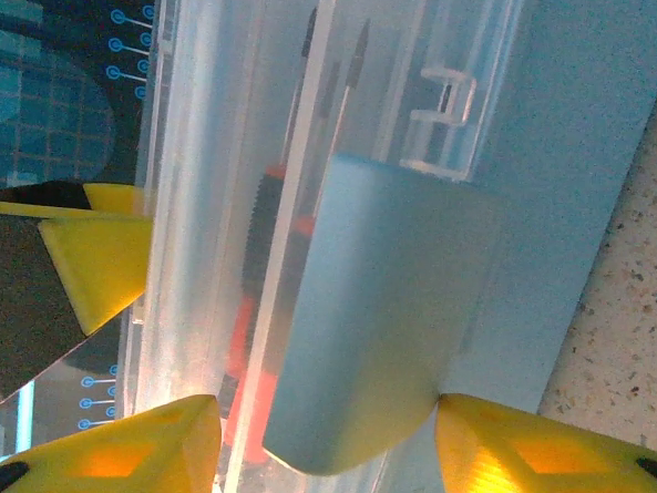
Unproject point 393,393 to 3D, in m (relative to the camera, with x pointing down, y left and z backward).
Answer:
(0.028, -0.013, -0.083)

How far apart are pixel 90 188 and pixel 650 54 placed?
0.23m

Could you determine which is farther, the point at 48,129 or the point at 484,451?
the point at 48,129

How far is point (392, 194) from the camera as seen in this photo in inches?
2.82

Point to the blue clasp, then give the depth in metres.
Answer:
[375, 340], 0.076 metres

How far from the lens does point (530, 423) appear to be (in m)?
0.07

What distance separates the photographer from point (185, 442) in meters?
0.07

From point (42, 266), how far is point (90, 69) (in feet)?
1.93

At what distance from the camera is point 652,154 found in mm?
130

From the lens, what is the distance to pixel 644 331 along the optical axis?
0.13 metres

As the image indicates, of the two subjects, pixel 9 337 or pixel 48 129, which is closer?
pixel 9 337

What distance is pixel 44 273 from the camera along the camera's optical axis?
0.12 m

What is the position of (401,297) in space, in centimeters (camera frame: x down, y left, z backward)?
(0.9, -1.3, -7.6)

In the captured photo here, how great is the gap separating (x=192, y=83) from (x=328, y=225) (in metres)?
0.04

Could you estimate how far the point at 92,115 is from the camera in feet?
1.97

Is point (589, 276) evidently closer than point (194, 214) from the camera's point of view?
No

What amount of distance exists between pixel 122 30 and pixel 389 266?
673 millimetres

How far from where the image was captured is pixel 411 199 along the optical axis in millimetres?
72
